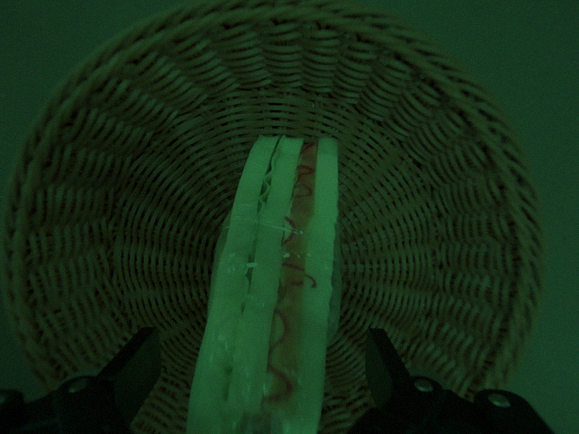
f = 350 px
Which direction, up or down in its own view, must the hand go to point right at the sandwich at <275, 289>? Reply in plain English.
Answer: Shift up, then it points at the sandwich at <275, 289>.
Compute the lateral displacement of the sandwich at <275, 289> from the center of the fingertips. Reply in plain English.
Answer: Approximately 0.2 inches right.
